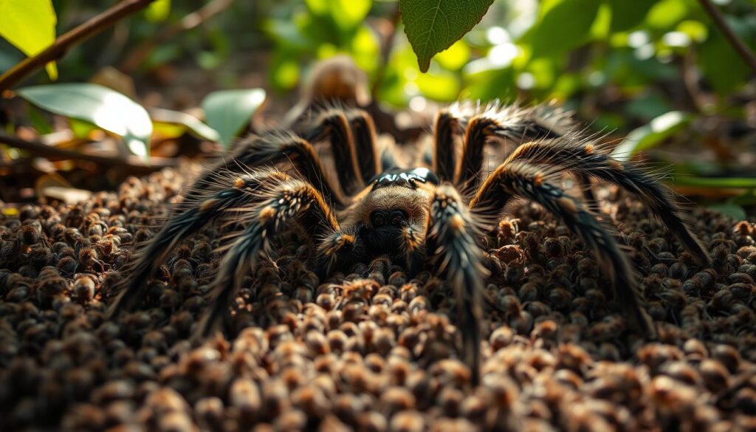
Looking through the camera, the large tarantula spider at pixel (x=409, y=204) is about 22.4 cm away.
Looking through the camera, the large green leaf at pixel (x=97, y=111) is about 24.5 cm away.
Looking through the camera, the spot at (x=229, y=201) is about 20.5 cm away.
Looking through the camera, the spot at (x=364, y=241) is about 22.2 cm away.
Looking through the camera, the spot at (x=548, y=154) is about 21.7 cm away.
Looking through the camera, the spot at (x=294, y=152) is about 24.1 cm away.
